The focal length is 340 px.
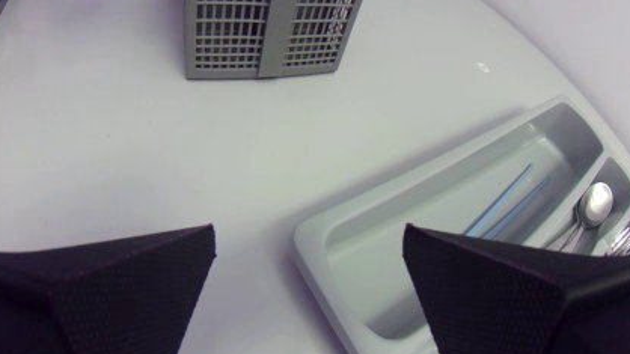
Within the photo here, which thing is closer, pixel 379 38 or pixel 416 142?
pixel 416 142

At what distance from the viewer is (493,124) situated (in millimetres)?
340

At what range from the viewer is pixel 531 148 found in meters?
0.327

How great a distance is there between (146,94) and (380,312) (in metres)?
0.240

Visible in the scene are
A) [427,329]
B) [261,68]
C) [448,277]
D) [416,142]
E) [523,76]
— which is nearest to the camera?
[448,277]

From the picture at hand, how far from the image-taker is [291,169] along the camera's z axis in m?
0.245

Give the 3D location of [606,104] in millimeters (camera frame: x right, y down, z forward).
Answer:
(546, -118, 457)

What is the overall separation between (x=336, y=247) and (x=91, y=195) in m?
0.165

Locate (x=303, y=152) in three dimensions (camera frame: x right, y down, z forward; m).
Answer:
(-0.008, -0.018, 0.255)

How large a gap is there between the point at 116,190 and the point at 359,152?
0.596ft

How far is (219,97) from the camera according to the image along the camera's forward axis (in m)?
0.269

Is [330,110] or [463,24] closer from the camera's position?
[330,110]

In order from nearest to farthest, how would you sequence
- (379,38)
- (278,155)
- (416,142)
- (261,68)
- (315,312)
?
1. (315,312)
2. (278,155)
3. (261,68)
4. (416,142)
5. (379,38)

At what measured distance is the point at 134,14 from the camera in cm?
31.3

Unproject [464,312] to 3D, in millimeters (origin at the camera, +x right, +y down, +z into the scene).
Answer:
(35, 33, 71)

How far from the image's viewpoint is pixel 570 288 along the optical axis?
41 mm

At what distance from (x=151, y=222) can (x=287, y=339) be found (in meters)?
0.108

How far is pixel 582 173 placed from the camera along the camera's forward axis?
0.280 m

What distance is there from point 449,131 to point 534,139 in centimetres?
12.1

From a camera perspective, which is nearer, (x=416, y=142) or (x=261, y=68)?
(x=261, y=68)

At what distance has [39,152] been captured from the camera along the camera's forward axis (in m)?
0.197

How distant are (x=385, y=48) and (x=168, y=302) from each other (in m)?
0.367

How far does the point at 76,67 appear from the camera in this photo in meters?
0.251
